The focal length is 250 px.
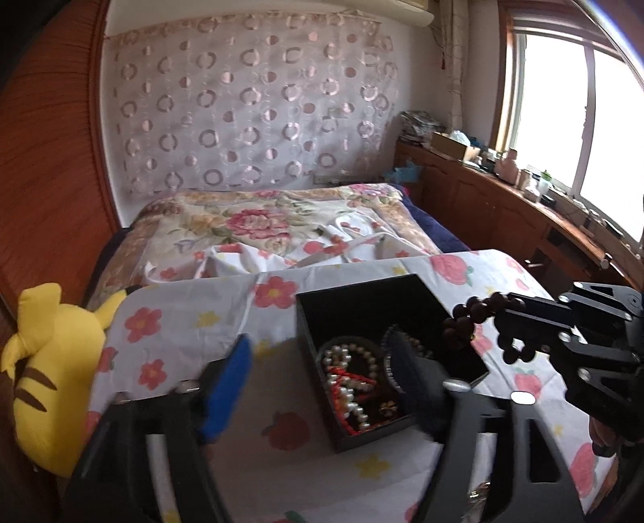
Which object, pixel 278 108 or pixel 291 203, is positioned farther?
pixel 278 108

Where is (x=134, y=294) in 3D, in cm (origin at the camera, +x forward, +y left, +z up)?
(26.7, 25.5, -2.8)

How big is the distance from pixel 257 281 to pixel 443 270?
27.0 cm

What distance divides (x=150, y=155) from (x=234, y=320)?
76.09 inches

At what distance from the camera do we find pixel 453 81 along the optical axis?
1.338 metres

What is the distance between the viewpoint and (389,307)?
24.3cm

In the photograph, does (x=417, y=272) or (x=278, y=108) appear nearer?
(x=417, y=272)

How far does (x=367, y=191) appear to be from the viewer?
1.272m

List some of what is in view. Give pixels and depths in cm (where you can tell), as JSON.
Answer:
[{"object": "open black square box", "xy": [364, 306], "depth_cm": 23.4}, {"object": "red cord bracelet", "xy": [338, 406]}]

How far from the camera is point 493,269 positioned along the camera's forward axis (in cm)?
36.1

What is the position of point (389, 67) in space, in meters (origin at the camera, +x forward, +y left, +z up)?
(1.460, -0.561, 1.705)

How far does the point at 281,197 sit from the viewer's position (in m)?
1.200

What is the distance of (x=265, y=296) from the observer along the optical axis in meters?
0.284

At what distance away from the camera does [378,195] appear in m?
1.231

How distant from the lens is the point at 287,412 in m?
0.181

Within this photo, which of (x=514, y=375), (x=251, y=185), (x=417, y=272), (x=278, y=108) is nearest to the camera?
(x=514, y=375)

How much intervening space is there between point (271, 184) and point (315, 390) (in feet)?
6.420

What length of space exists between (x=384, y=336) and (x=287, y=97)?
188.5 centimetres
